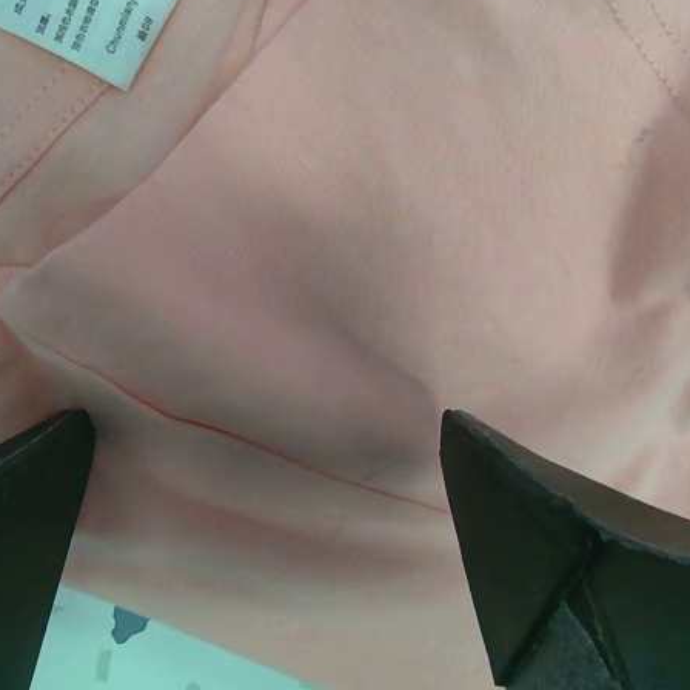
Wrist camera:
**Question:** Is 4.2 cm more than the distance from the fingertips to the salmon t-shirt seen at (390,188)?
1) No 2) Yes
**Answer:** 1

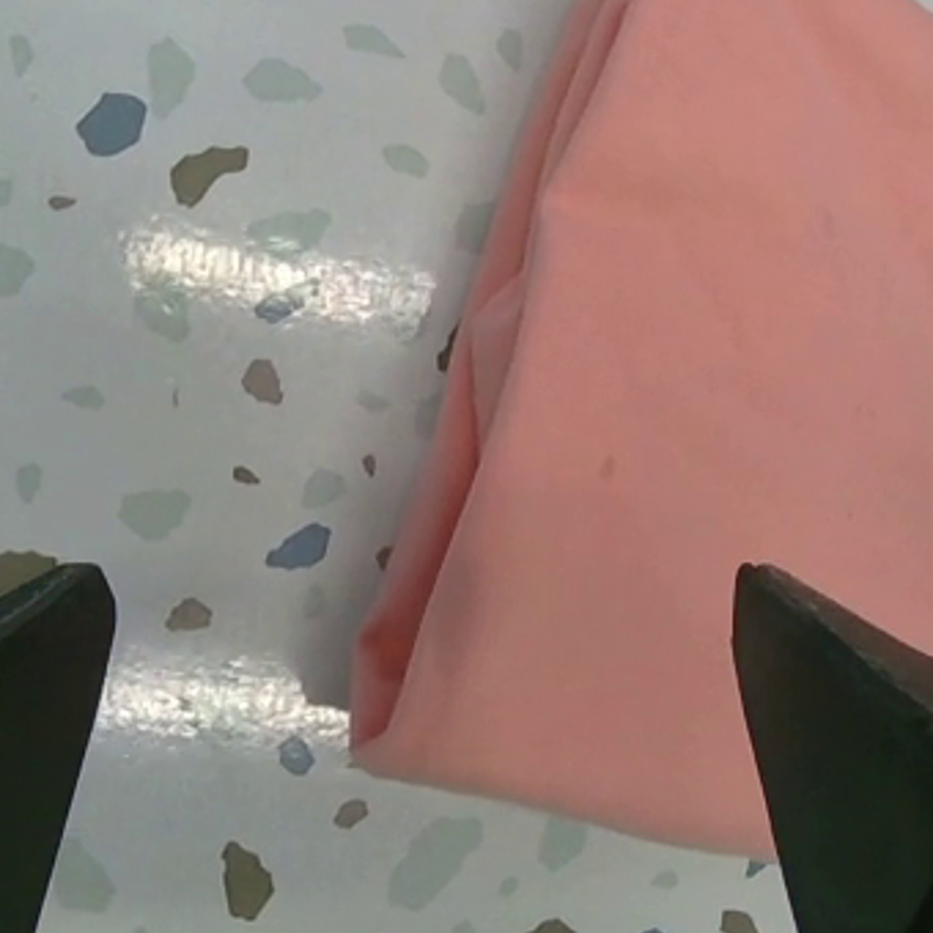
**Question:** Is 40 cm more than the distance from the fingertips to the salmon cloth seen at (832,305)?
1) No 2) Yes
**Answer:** 2

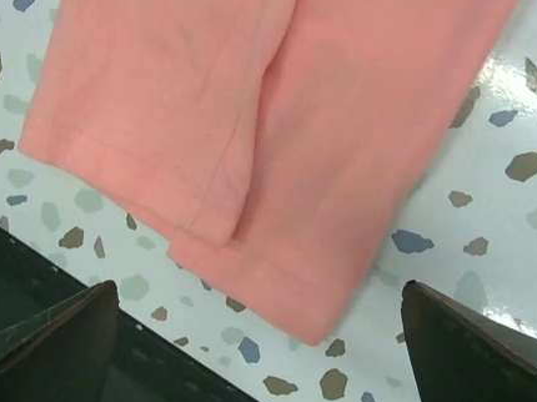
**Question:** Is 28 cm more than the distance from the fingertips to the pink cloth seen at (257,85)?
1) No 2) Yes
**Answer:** 2

